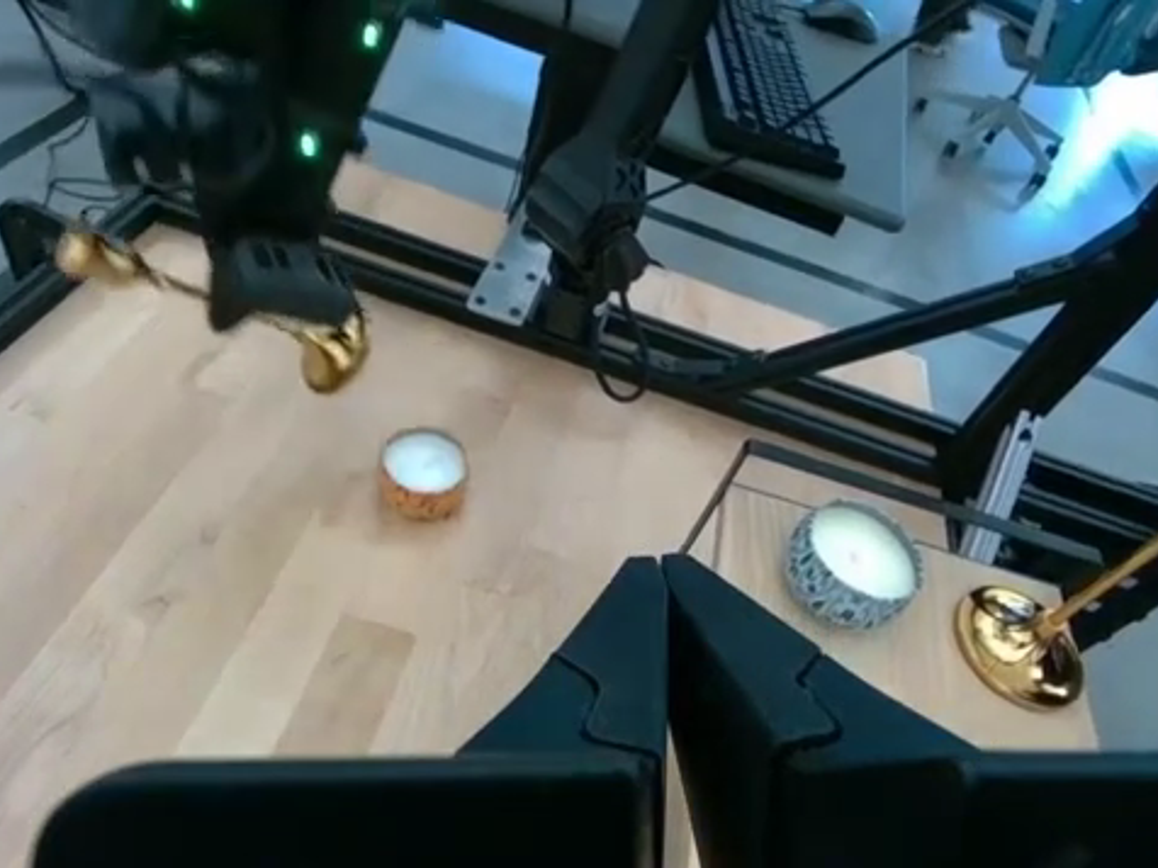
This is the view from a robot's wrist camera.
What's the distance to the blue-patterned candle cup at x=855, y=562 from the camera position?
~36.9 centimetres
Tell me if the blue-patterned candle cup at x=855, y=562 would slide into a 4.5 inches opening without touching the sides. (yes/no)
Yes
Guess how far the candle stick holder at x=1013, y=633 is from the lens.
~39.4 centimetres
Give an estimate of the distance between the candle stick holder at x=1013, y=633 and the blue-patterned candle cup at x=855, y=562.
~10.0 centimetres
